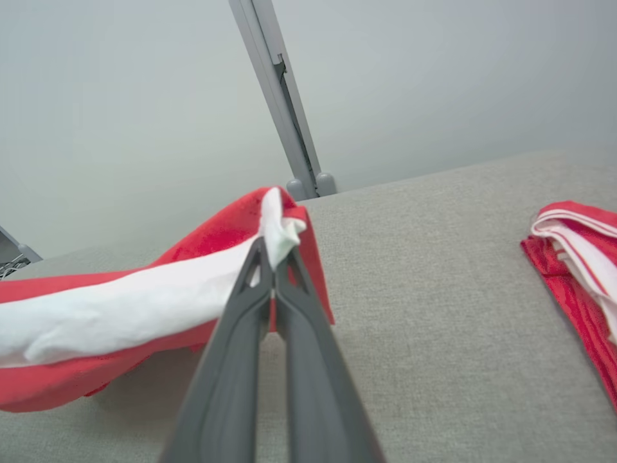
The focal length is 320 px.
Of the spot at pixel 435,159 and the spot at pixel 0,254, the one nearer the lens is the spot at pixel 435,159.
Of the spot at pixel 231,155 and the spot at pixel 614,417, the one nearer the lens is the spot at pixel 614,417.
Of the spot at pixel 132,179 and the spot at pixel 475,54, the one nearer the lens is the spot at pixel 475,54.
Seen from the camera, the spot at pixel 427,206 lies at a depth of 35.7 centimetres.
The Euclidean distance from the spot at pixel 614,417 to the spot at pixel 0,254 measures 229.0 centimetres.
